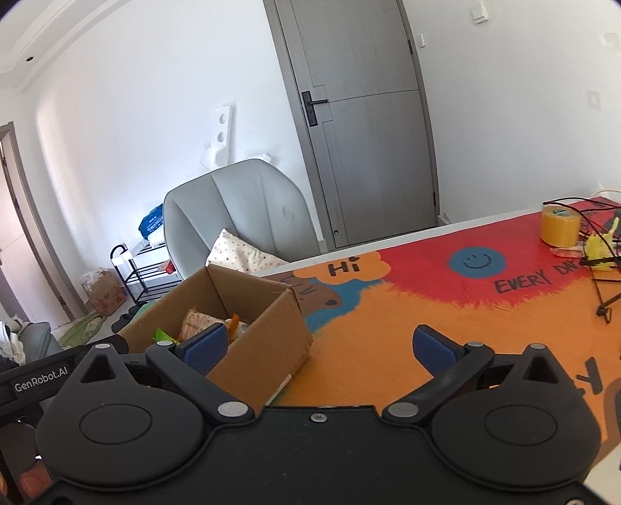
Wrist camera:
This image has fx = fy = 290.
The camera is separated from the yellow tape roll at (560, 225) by 0.34 m.
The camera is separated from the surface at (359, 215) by 1.90 m.
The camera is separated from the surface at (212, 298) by 0.36 m.
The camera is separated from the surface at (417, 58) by 1.40 m.
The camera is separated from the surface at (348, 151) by 1.70 m.
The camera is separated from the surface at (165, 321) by 0.30 m.
